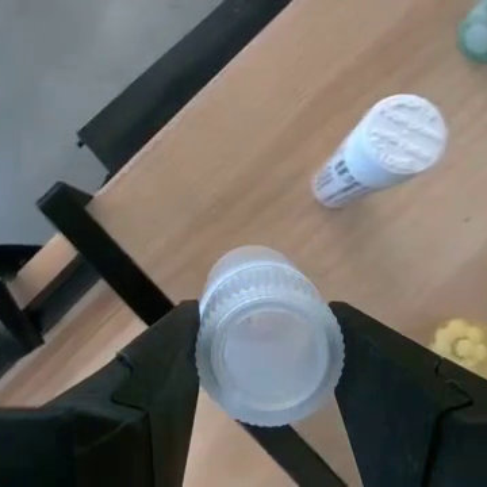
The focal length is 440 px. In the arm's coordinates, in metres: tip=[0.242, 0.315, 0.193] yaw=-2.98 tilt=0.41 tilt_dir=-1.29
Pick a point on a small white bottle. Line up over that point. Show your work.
Small white bottle: at (392, 148)
Where the gripper would land: (271, 323)
Gap right in the image ≈ 0.026 m
Gap up in the image ≈ 0.039 m
Image right, in the arm's axes = (cos(yaw), sin(yaw)) = (cos(-2.98), sin(-2.98)) = (-0.987, -0.161)
Image up, in the arm's axes = (-sin(yaw), cos(yaw)) = (0.161, -0.987)
Move = gap right × image right + gap up × image up = 0.026 × (-0.987, -0.161) + 0.039 × (0.161, -0.987) = (-0.019, -0.043) m
New position = tip + move = (0.242, 0.315) + (-0.019, -0.043) = (0.223, 0.272) m
Distance to move = √((-0.019)² + (-0.043)²) = 0.047 m
Lined up before moving (within 0.02 m)? 0.047 ≥ 0.02, so no
